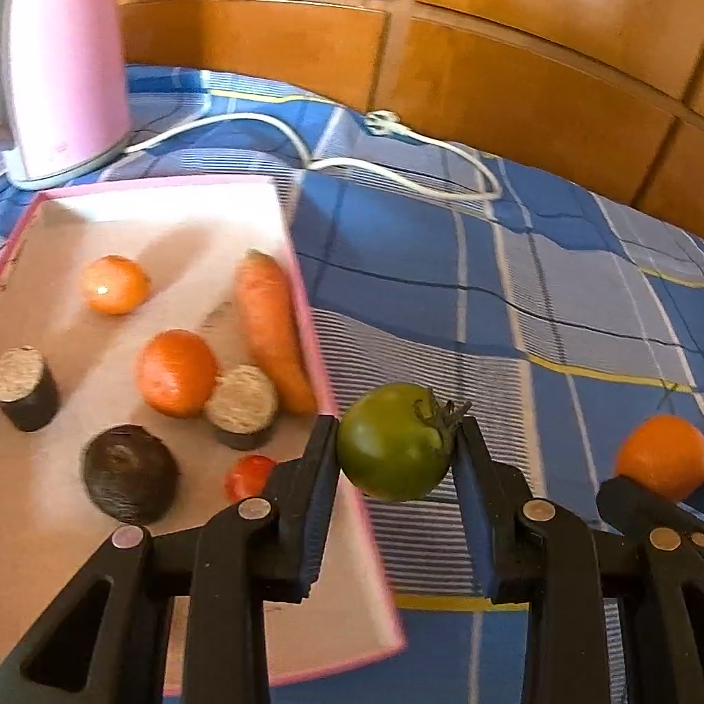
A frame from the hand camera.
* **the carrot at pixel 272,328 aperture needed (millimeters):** 27
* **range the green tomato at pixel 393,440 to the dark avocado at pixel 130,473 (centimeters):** 11
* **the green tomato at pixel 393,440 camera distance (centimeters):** 10
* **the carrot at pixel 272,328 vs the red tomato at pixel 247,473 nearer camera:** red tomato
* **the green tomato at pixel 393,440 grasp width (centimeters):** 3
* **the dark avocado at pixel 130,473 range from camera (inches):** 5
